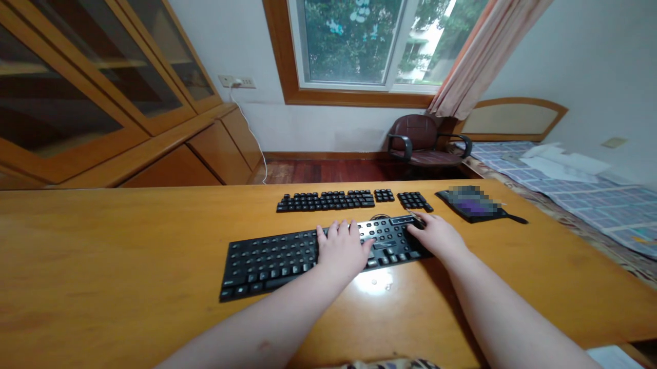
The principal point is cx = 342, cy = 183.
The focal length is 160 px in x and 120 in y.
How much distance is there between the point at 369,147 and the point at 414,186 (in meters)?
1.407

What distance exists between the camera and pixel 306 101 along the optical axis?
4.540 ft

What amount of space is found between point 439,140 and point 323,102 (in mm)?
1207

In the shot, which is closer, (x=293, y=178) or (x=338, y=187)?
(x=338, y=187)

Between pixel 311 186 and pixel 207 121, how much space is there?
37.13 inches

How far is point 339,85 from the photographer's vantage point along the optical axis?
49.64 inches

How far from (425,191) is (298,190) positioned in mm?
413

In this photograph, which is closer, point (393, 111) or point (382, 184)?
point (382, 184)

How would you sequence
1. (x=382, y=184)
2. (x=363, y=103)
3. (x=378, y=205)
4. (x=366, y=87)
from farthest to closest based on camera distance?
(x=363, y=103) > (x=366, y=87) > (x=382, y=184) > (x=378, y=205)

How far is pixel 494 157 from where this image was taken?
4.465ft

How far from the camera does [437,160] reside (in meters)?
1.267

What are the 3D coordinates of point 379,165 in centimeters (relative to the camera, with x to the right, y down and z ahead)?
(46.0, -29.9, 197.1)

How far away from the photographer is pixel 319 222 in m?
0.426

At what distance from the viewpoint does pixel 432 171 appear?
182.1 centimetres

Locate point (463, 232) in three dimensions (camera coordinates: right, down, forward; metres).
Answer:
(0.318, 0.167, 0.418)

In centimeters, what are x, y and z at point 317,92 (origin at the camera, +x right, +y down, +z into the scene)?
(-20.3, -100.9, 132.7)

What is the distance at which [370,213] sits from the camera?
0.456 m

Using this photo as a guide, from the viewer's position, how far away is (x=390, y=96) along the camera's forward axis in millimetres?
1378

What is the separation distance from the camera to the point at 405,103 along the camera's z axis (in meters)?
1.450

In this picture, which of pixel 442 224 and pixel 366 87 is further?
pixel 366 87

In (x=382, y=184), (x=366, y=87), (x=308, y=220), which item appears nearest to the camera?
(x=308, y=220)

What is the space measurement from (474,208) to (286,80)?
159.5 cm

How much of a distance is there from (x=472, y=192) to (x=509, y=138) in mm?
1809
